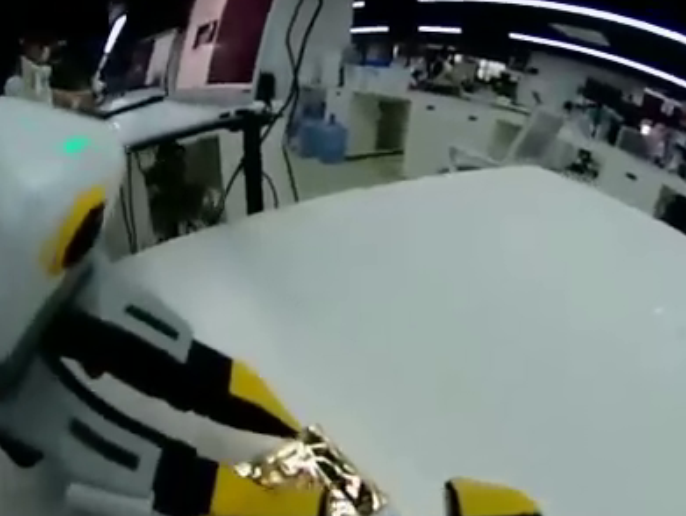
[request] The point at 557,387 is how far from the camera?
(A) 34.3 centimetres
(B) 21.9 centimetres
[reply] B
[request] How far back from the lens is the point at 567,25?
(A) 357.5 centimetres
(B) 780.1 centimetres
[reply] A
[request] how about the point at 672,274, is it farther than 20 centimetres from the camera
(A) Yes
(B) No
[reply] A
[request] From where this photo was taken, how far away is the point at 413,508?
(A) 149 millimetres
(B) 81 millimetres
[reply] A
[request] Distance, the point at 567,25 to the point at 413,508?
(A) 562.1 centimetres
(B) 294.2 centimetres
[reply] A
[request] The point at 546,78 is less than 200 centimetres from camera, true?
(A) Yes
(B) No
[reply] B
